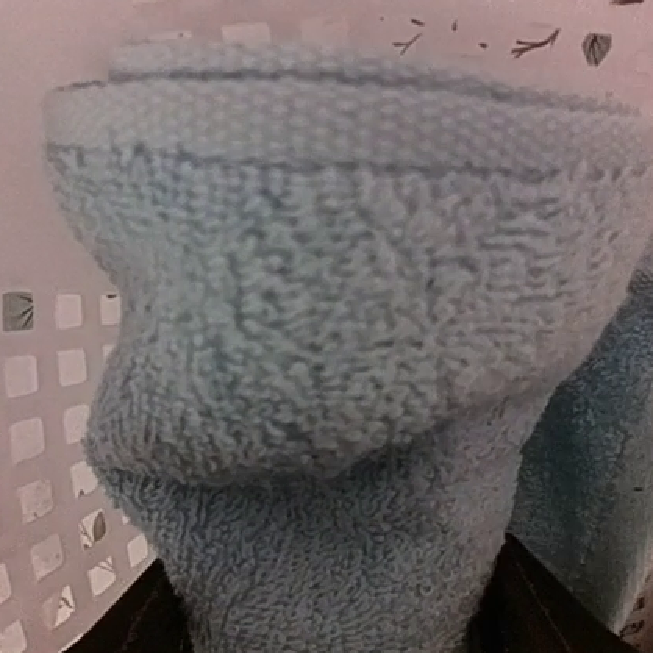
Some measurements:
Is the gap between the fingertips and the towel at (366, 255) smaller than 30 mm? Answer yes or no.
No
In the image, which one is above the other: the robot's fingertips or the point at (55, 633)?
The robot's fingertips
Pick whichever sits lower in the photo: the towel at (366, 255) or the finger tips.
The finger tips
